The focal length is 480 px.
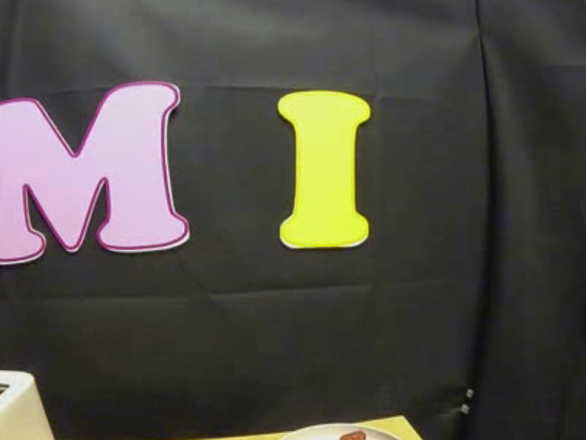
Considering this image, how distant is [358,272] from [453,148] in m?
0.343

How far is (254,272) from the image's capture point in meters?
0.790

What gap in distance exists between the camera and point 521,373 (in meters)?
0.796

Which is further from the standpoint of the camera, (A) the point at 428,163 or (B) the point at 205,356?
(A) the point at 428,163

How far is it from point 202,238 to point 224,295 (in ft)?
0.380

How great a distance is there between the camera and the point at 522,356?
2.627 ft

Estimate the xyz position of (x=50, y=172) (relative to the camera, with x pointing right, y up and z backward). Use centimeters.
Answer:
(-40.1, 10.3, -70.0)

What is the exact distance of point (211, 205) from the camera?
30.40 inches

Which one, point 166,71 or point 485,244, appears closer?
point 166,71

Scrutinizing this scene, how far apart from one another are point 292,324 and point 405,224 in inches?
11.82

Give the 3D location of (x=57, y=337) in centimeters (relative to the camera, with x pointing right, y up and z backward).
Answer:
(-40.8, -22.1, -70.5)

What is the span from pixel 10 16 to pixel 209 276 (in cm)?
66.4

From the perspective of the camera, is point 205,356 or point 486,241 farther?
point 486,241

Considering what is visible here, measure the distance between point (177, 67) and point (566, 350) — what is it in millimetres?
896

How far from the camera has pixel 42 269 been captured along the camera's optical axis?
701 millimetres

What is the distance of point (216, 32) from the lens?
0.774m

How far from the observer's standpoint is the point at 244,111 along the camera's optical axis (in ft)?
2.580

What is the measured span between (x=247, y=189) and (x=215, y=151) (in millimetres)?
91

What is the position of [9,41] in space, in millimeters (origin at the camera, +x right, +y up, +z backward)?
(-490, 385, -660)

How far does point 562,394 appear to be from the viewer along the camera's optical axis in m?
0.701

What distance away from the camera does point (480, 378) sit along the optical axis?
89.1cm
